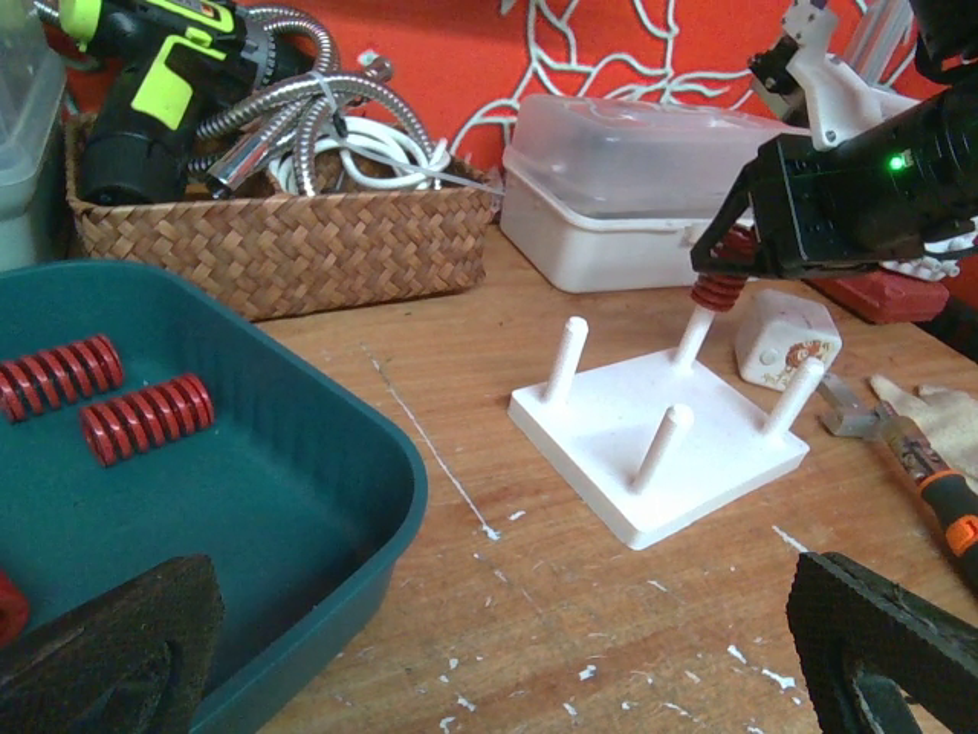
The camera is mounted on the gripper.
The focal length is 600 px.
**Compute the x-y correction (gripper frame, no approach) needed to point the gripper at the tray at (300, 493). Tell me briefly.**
It's 99mm to the left and 105mm down.

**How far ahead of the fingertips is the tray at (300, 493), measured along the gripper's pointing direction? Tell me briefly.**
About 163mm along the axis.

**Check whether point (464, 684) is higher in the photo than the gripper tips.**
No.

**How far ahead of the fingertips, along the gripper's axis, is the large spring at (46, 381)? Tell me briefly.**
Still 183mm.

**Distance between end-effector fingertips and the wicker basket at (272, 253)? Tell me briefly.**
Approximately 324mm.

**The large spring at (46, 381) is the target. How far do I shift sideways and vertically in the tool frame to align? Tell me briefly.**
Move 223mm to the left and 55mm down.

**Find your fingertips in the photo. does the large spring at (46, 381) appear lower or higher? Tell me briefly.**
The large spring at (46, 381) is higher in the photo.

